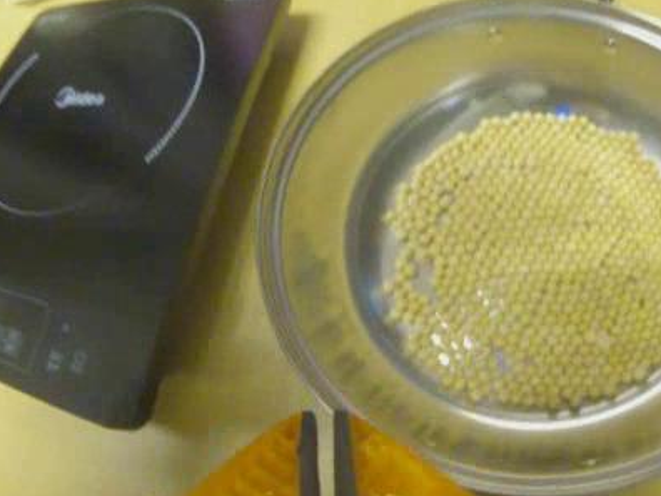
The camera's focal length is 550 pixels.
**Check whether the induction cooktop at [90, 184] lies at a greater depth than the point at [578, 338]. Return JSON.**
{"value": true}

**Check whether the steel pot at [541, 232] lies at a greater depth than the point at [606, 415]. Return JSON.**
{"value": true}

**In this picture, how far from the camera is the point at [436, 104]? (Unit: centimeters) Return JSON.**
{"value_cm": 30.0}

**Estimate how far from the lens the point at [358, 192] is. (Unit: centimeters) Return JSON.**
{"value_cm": 29.2}

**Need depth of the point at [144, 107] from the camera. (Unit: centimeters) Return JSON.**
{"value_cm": 31.9}

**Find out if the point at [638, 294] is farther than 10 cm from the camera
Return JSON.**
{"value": true}

